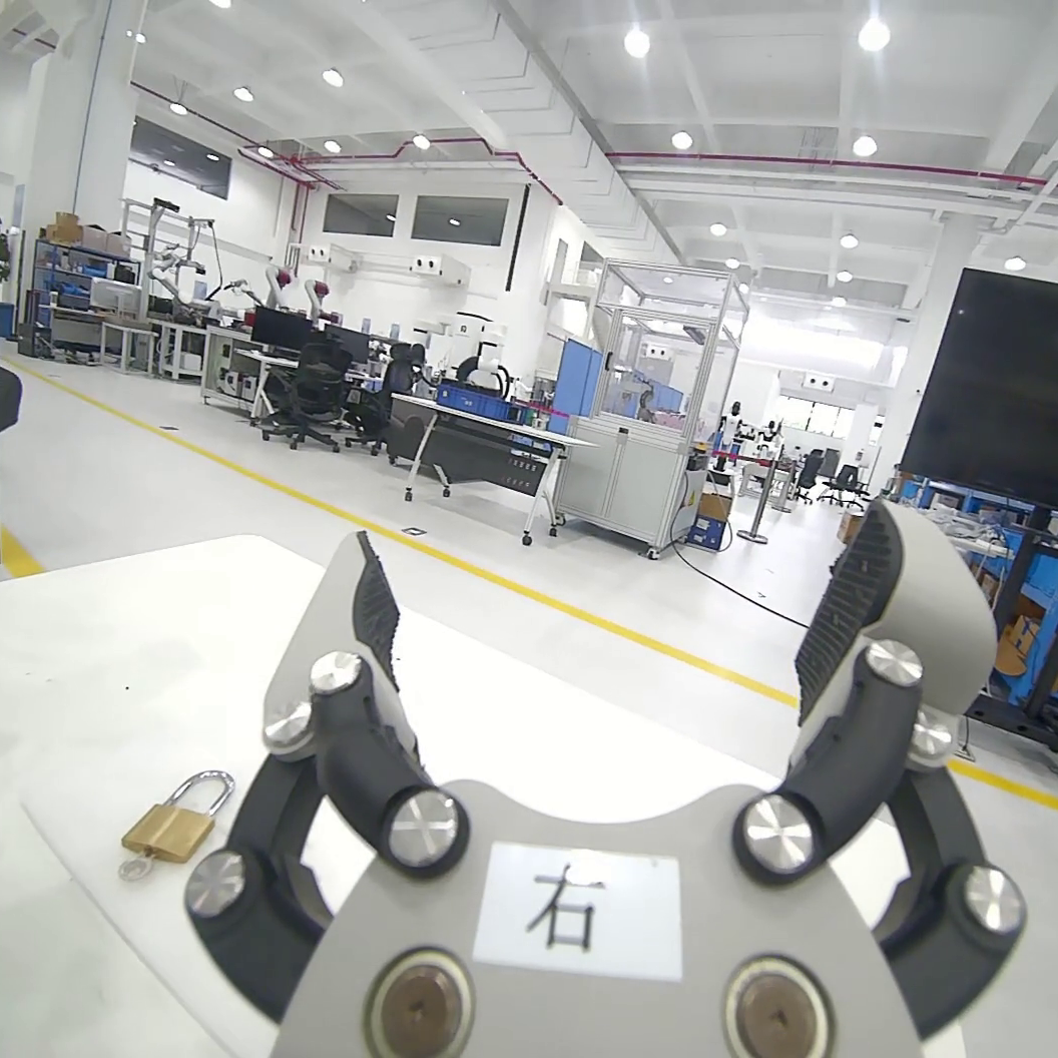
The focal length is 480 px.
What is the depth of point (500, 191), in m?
6.699
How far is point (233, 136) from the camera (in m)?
6.405
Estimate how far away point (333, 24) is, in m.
3.923
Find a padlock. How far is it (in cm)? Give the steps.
Position in the image: (171, 832)
Edge pixels: (148, 855), (227, 773)
Size in pixels = √((227 - 148)² + (855 - 773)²) = 114 px
Actual size ≈ 7.3 cm
Depth = focal length × actual size / size in pixels = 480 × 7.3 / 114 = 30.7 cm
